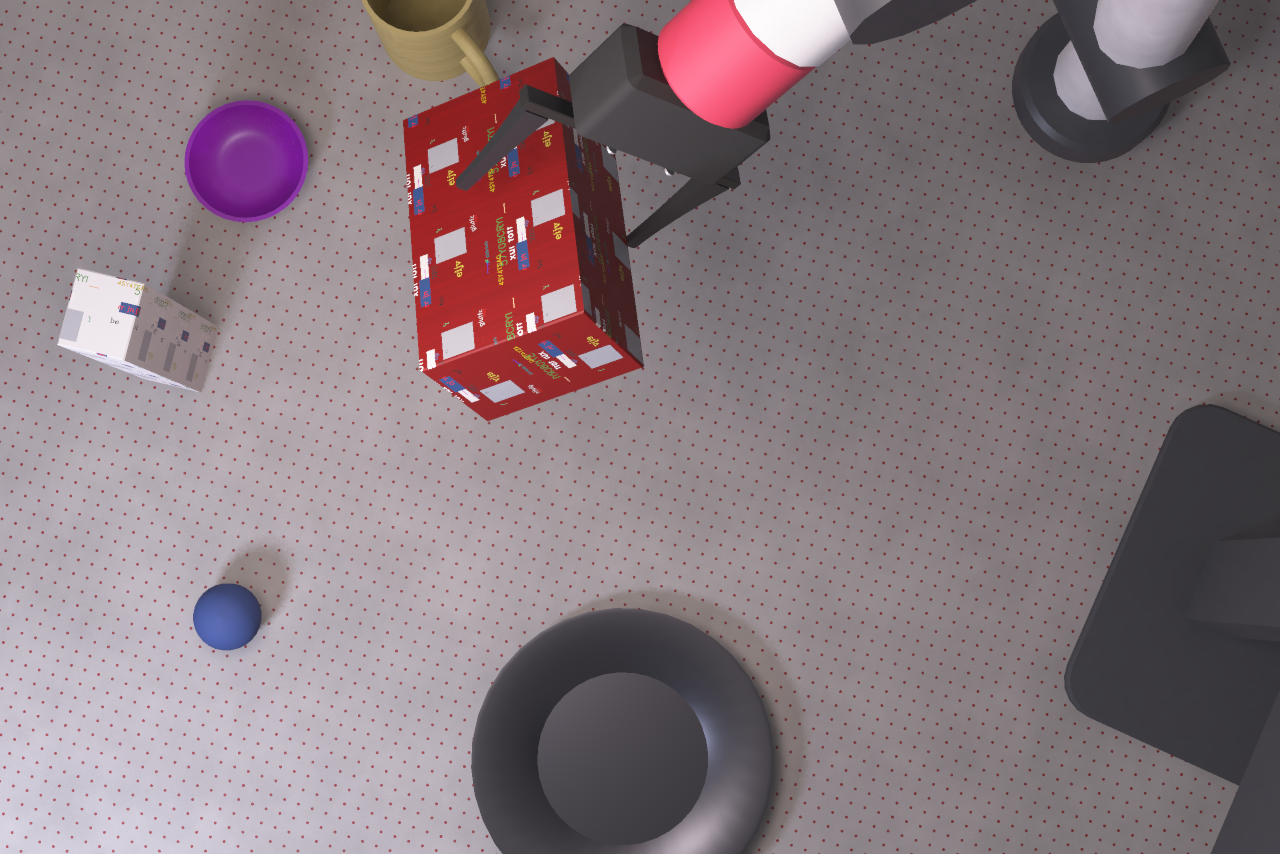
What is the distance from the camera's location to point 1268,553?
1071mm

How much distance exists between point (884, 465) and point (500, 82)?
1.355 feet

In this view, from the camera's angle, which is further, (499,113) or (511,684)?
(511,684)

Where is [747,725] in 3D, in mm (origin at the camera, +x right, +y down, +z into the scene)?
(69, 191, 1169)

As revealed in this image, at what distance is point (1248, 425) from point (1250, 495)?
1.79 inches

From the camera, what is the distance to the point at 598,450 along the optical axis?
3.925 feet

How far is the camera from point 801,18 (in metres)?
0.749

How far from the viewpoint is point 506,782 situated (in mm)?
1168

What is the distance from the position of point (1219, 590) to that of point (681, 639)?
1.103ft

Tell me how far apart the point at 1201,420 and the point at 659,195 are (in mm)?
383

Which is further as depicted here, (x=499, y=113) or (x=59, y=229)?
(x=59, y=229)

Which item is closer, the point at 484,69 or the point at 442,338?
the point at 442,338

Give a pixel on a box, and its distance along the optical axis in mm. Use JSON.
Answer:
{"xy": [137, 330], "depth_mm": 1030}

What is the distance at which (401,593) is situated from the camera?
1189 mm

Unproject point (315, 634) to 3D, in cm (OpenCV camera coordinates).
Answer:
(-21.1, 13.5, 118.7)

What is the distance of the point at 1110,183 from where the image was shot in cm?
121.1

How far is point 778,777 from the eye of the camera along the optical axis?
46.43 inches

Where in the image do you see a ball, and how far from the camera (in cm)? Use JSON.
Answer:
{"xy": [227, 616], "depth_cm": 114.5}

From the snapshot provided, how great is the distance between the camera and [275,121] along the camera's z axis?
1200 millimetres
